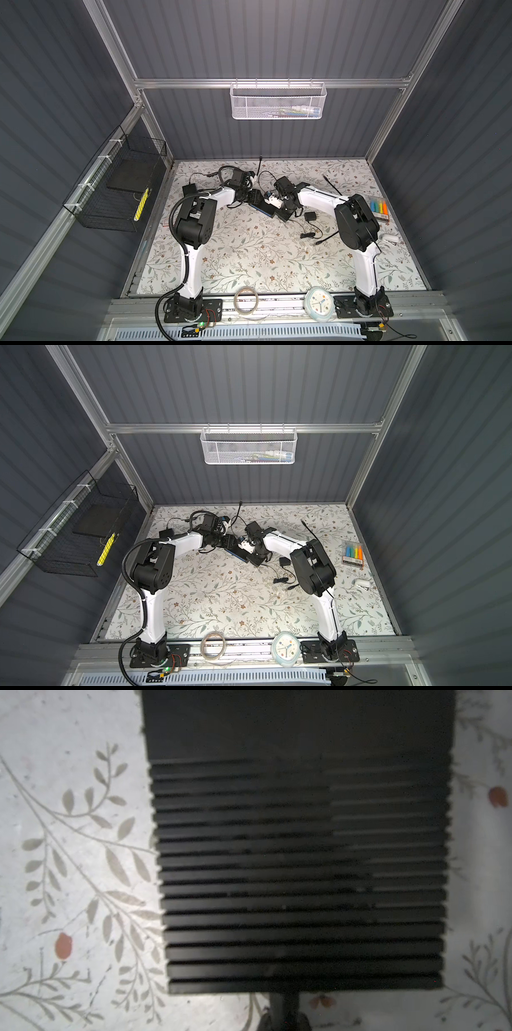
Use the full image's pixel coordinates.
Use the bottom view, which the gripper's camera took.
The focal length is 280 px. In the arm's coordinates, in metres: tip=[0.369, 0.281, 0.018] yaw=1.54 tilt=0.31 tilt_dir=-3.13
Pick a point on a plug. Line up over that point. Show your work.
Plug: at (286, 1002)
Going straight down, the gripper lands at: (282, 1014)
Gap right in the image ≈ 0.001 m
Gap up in the image ≈ 0.016 m
Image right, in the arm's axes = (cos(yaw), sin(yaw)) = (cos(1.54), sin(1.54)) = (0.031, 1.000)
Image up, in the arm's axes = (-sin(yaw), cos(yaw)) = (-1.000, 0.031)
Move = gap right × image right + gap up × image up = 0.001 × (0.031, 1.000) + 0.016 × (-1.000, 0.031) = (-0.016, 0.001) m
Goal = tip + move = (0.369, 0.281) + (-0.016, 0.001) = (0.353, 0.282) m
Length of the move = √((-0.016)² + 0.001²) = 0.016 m
Lined up to begin with (within 0.02 m)? 0.016 < 0.02, so yes
